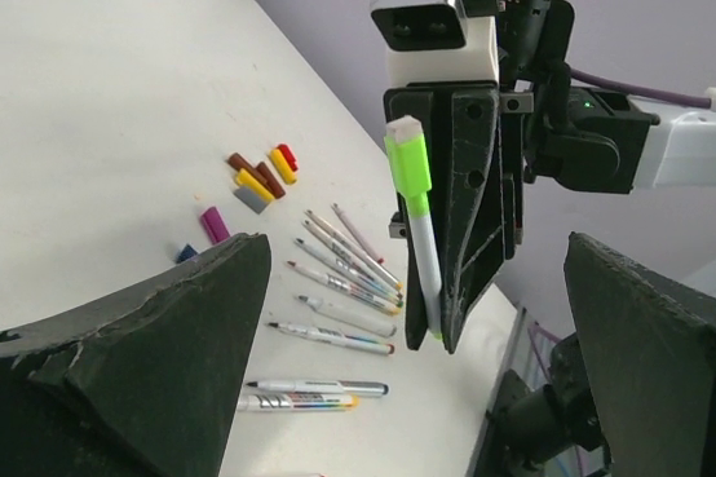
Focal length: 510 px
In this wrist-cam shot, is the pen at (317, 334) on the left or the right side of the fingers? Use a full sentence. Measured against the claw, the pen at (317, 334) lies left.
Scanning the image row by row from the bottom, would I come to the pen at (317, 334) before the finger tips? Yes.
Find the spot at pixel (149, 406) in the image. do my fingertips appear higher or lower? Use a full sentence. The fingertips are higher in the image.
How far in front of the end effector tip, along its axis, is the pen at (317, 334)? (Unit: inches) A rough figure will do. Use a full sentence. Looking down the gripper's axis, the fingertips are behind the pen at (317, 334) by 3 in.
